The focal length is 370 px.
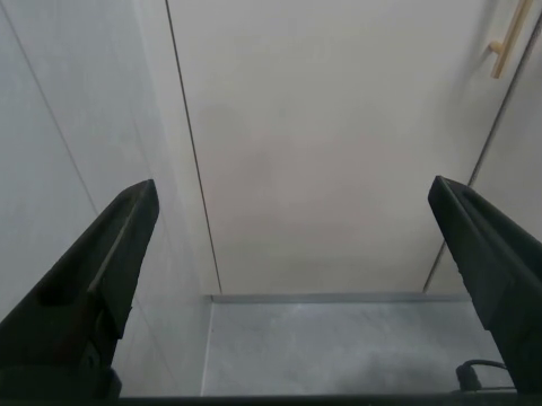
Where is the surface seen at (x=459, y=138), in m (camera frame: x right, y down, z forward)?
(0.249, -0.086, 0.484)

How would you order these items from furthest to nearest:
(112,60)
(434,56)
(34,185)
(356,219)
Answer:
(356,219) → (434,56) → (112,60) → (34,185)

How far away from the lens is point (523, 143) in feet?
1.598

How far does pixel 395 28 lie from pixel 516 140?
238mm

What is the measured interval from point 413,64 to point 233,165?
9.97 inches

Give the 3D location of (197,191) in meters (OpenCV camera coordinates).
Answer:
(-0.106, -0.017, 0.531)

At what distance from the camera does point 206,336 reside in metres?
0.713

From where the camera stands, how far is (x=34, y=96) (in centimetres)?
20.4

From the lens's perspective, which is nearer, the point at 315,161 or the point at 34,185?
the point at 34,185

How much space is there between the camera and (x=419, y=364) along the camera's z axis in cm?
70.4

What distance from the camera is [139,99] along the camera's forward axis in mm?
363

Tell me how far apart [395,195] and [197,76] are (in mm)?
328

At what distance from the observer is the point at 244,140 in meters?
0.476

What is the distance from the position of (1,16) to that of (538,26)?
1.577 feet

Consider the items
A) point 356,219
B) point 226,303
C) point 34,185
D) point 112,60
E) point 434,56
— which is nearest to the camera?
point 34,185

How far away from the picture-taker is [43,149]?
21.2 cm

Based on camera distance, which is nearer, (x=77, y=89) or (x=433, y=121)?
(x=77, y=89)

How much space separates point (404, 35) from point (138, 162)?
1.020ft

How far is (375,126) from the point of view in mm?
468

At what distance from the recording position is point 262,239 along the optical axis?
0.603 metres

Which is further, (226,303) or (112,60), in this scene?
(226,303)

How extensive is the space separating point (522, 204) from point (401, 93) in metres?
0.294

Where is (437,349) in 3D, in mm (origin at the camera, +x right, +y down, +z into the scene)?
(333, 292, 722)
